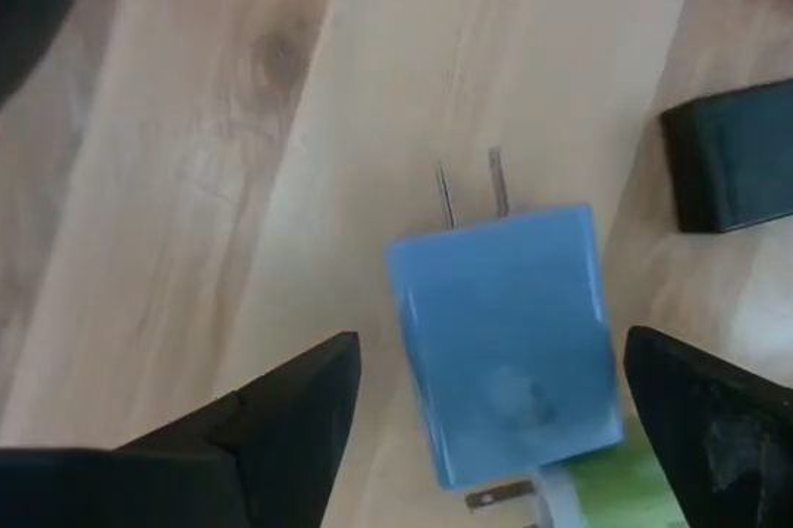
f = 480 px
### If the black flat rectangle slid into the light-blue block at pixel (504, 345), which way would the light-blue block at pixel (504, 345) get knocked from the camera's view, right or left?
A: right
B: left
B

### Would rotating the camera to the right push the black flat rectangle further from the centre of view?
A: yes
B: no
B

